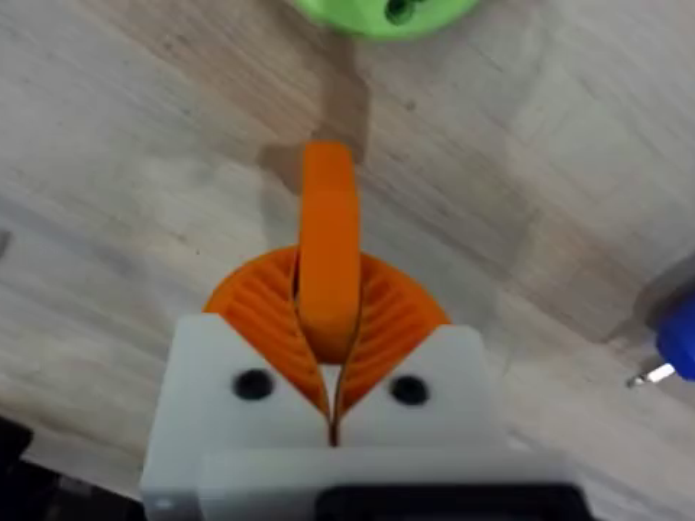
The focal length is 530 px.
Point x=629, y=446 — depth? Answer in a sentence.
The depth is 37.3 centimetres.
Point x=180, y=222 — depth? Answer in a sentence.
The depth is 25.3 centimetres.
Point x=212, y=128 — depth? Answer in a sentence.
The depth is 22.5 centimetres.
Point x=61, y=164 — depth? Answer in a sentence.
The depth is 23.2 centimetres.
Point x=330, y=268 — depth? Answer in a sentence.
The depth is 17.7 centimetres.
